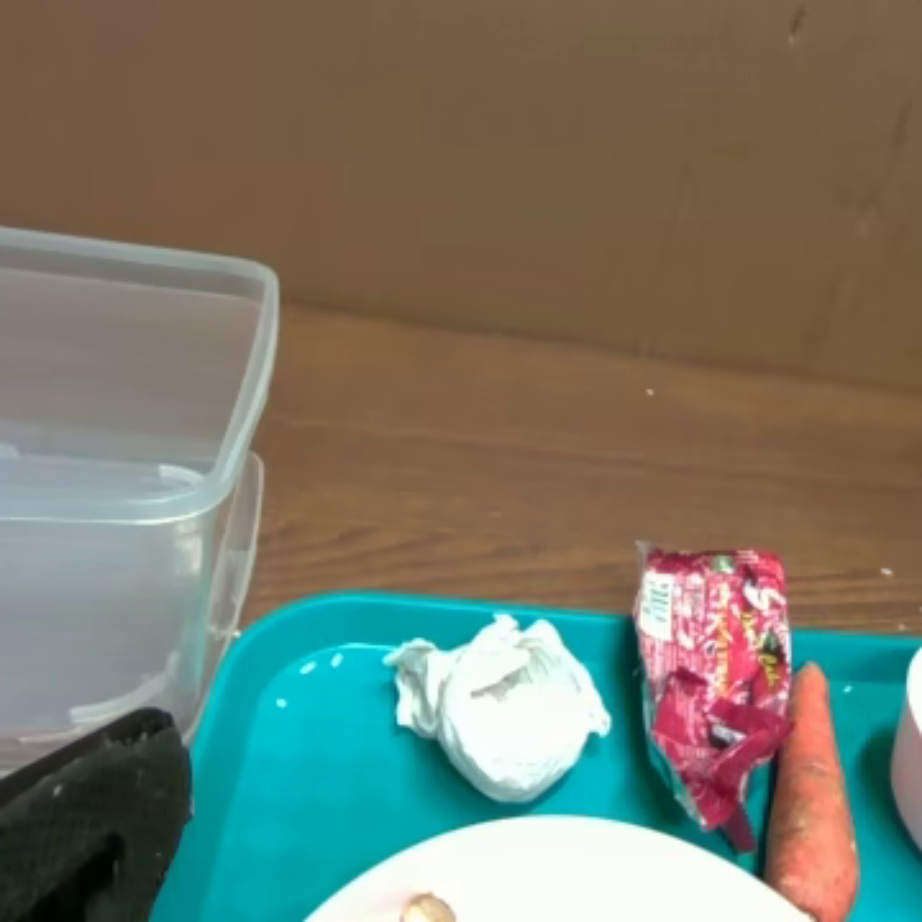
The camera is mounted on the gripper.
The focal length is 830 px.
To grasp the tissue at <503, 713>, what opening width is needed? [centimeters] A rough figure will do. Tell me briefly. Approximately 6 centimetres.
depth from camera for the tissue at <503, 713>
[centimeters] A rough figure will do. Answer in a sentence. It's 28 centimetres away.
